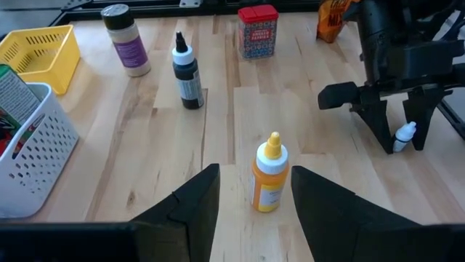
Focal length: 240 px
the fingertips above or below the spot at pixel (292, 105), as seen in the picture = below
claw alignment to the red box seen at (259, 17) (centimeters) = right: 3.1 and up: 10.6
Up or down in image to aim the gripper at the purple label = up
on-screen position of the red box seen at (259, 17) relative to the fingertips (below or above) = above
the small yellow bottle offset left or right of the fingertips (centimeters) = right: 2.0
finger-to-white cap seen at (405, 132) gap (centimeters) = 27.5
